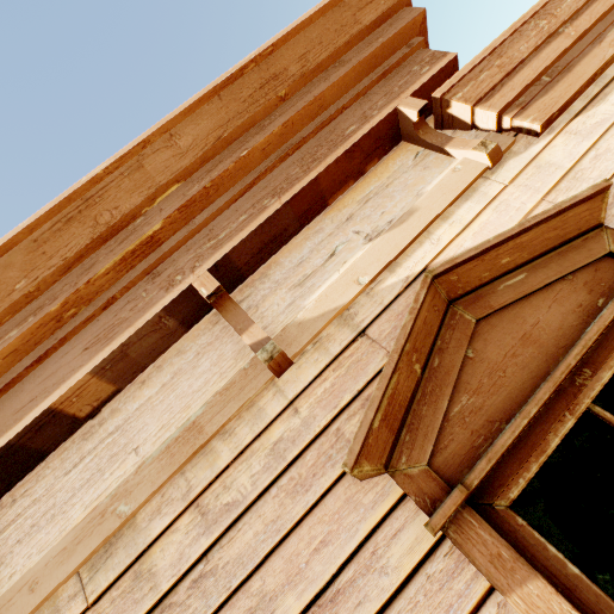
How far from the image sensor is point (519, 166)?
5.78 ft

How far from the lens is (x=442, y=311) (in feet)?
4.81

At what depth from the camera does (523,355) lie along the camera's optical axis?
1328 millimetres

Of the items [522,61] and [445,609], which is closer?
[445,609]

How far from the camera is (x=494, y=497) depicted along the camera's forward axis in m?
1.21

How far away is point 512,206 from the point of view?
5.44 ft

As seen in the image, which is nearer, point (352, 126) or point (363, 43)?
point (352, 126)

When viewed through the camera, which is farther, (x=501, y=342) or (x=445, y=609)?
(x=501, y=342)

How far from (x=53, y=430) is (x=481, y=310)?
186cm

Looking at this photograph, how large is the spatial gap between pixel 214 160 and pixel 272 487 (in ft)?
5.13

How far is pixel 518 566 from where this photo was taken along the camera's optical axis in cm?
106

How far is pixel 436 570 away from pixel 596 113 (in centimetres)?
206

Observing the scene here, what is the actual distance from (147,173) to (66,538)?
1.60 m

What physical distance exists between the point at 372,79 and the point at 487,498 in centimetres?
208

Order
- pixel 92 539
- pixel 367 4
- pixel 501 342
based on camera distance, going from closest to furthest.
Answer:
pixel 501 342 < pixel 92 539 < pixel 367 4

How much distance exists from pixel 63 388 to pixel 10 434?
0.26 m

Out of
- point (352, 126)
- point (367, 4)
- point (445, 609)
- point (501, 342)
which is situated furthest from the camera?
point (367, 4)

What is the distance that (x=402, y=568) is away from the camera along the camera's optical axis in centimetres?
116

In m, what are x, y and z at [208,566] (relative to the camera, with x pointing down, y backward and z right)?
(0.85, -1.33, -0.33)

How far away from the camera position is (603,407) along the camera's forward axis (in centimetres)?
139

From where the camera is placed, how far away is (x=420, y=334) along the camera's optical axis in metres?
1.40

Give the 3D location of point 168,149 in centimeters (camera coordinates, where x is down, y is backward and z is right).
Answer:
(-82, -191, -72)

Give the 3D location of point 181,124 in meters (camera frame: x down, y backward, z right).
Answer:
(-0.97, -1.93, -0.66)
